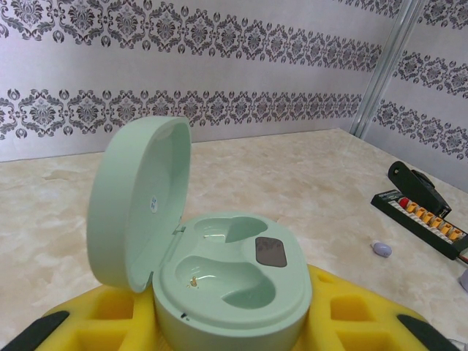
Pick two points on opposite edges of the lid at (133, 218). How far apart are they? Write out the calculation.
Physical span ≈ 4.0 cm
Opposite edges: (118, 287), (156, 117)
Span in the image = √((156 - 118)² + (287 - 117)²) = 174 px
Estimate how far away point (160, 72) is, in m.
0.477
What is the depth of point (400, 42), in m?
0.756
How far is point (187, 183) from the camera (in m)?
0.107
